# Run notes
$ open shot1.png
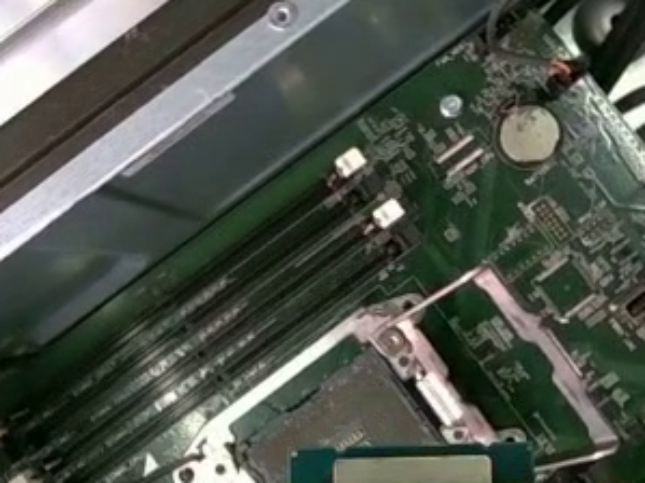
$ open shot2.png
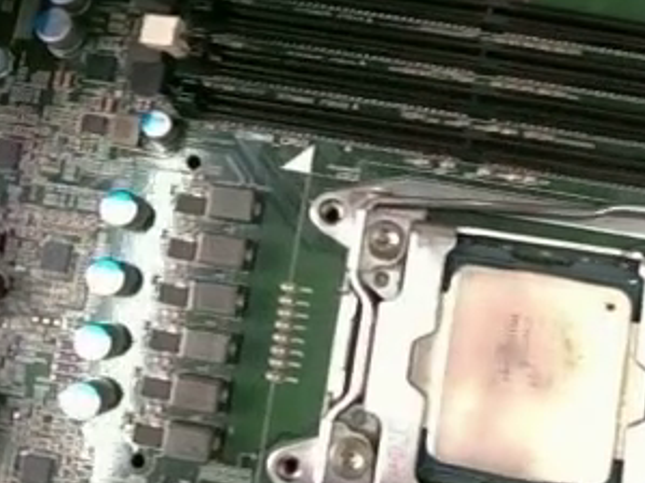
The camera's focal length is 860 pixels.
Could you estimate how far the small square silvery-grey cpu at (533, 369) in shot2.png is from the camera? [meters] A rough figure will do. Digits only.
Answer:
0.18
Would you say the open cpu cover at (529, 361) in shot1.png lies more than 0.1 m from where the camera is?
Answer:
yes
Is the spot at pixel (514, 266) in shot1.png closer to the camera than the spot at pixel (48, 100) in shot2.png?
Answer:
no
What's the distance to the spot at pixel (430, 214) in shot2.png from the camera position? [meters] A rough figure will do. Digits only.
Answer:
0.19
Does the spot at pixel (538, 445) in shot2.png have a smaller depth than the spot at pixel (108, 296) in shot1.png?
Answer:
yes
